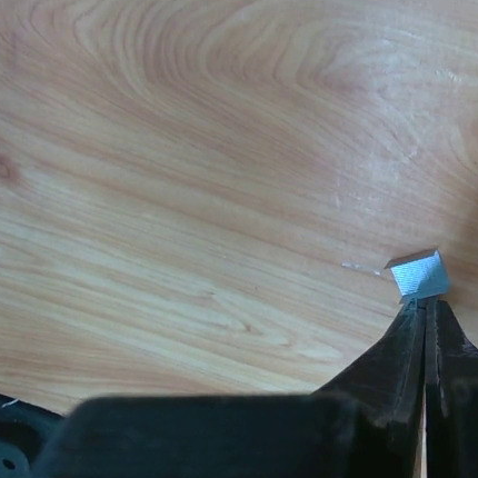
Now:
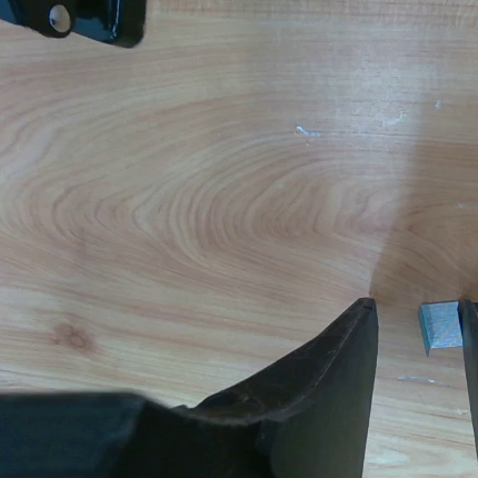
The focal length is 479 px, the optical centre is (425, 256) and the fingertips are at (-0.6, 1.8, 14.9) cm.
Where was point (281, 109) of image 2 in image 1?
out of view
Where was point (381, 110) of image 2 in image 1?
out of view
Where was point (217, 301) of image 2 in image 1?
[158, 146]
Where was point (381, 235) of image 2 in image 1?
[347, 94]
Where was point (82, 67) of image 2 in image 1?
out of view
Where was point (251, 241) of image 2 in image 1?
[203, 80]
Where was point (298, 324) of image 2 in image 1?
[243, 185]
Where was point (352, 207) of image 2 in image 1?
[320, 56]
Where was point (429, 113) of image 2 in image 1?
out of view
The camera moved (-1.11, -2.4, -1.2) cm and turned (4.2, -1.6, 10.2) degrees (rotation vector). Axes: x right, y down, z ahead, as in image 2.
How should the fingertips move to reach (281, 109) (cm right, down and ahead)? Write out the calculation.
Same point in image 1: out of view, so can't triangulate
Depth ~ 13.5 cm
Right of the camera = (x - centre x) * depth / focal length = (281 - 425) * 13.5 / 479 = -4.1 cm
Down from the camera = (y - centre y) * depth / focal length = (109 - 256) * 13.5 / 479 = -4.1 cm
From the fingertips = (right, down, depth) - fingertips = (-4.1, -4.1, 13.5) - (-0.6, 1.8, 14.9) = (-3.5, -5.9, -1.4) cm
If I closed now, would that point be between the fingertips? no
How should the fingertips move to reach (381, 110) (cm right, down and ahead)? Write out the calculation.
Same point in image 1: out of view, so can't triangulate
Depth ~ 13.1 cm
Right of the camera = (x - centre x) * depth / focal length = (381 - 425) * 13.1 / 479 = -1.2 cm
Down from the camera = (y - centre y) * depth / focal length = (110 - 256) * 13.1 / 479 = -4.0 cm
From the fingertips = (right, down, depth) - fingertips = (-1.2, -4.0, 13.1) - (-0.6, 1.8, 14.9) = (-0.6, -5.8, -1.8) cm
If I closed now, would that point be between the fingertips? no
